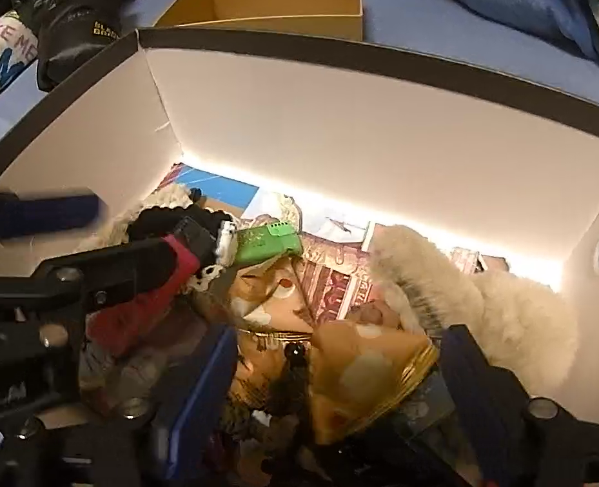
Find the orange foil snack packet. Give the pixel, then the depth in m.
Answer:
[364, 378], 0.137 m

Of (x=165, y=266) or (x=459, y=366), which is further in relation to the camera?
(x=165, y=266)

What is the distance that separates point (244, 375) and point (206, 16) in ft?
1.410

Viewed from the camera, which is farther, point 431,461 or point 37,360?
point 431,461

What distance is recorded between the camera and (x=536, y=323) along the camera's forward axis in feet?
0.443

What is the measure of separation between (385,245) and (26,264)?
0.692 ft

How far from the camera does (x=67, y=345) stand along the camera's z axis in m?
0.071

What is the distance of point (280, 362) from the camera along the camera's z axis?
17.6 centimetres

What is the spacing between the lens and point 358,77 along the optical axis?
0.591ft

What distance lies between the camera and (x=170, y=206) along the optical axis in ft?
0.777

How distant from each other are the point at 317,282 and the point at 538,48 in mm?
398

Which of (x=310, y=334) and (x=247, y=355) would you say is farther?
(x=310, y=334)

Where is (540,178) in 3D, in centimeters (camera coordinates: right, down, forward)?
(12.0, -3.1, 17.0)

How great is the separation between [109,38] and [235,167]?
0.860ft

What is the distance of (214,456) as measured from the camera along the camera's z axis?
0.541 ft

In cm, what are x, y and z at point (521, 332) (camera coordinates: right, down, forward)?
(8.6, 3.6, 13.5)

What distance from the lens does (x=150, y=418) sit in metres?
0.072

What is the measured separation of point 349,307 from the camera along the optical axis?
8.50 inches
